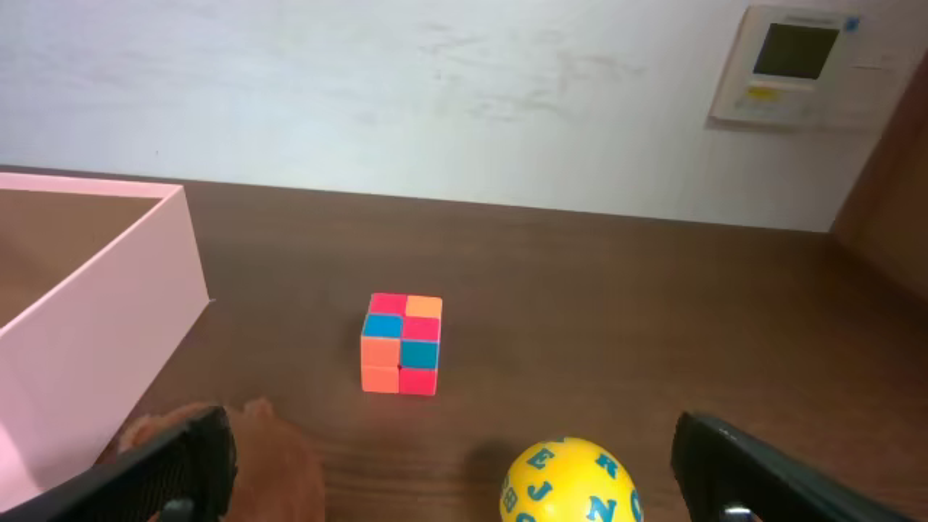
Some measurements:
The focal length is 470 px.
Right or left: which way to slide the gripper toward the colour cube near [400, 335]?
Left

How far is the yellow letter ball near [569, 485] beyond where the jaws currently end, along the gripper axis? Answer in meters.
Approx. 0.075 meters

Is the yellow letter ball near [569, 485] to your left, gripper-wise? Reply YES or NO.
NO

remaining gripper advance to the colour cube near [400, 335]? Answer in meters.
Approx. 0.185 meters

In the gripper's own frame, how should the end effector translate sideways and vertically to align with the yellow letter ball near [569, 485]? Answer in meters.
0.048 meters to the right / 0.105 meters down

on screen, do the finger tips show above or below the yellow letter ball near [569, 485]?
Above

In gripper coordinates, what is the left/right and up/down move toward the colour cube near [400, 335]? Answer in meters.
0.039 meters to the left / 0.101 meters down

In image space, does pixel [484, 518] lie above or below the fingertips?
Below

